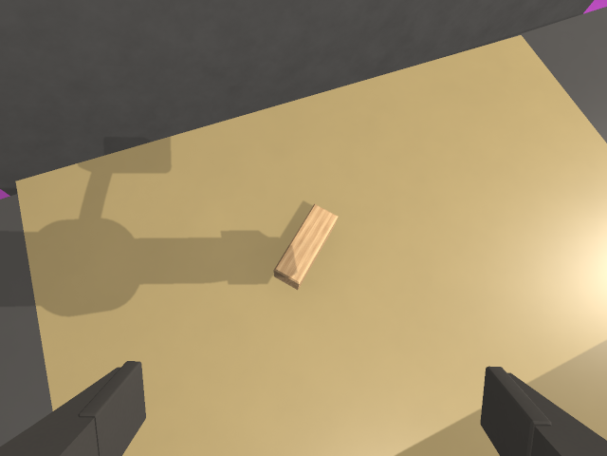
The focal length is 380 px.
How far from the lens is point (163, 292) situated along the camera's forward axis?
0.316m

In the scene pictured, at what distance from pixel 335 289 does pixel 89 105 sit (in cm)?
66.4

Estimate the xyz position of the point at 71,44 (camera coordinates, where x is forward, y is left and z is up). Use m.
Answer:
(0.612, 0.374, 0.296)

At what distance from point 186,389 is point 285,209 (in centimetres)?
16.9

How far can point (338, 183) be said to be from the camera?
0.363m

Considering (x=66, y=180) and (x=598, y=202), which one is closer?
(x=66, y=180)

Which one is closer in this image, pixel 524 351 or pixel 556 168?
pixel 524 351

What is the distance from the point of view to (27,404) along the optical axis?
11.04 inches

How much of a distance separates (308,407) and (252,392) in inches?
1.74

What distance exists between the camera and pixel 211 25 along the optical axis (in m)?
0.686

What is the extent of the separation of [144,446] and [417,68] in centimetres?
43.9

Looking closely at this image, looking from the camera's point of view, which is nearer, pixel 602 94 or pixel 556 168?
pixel 556 168

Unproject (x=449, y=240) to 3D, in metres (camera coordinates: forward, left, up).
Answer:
(0.348, -0.133, -0.012)

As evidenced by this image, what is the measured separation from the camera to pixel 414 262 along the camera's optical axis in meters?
0.338

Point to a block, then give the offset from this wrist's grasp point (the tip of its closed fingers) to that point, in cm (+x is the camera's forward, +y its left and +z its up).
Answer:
(305, 246), offset (18.9, 0.1, 3.8)

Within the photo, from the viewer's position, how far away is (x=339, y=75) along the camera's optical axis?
96.1cm

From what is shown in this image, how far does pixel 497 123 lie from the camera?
40.0 centimetres

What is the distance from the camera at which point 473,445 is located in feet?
0.943
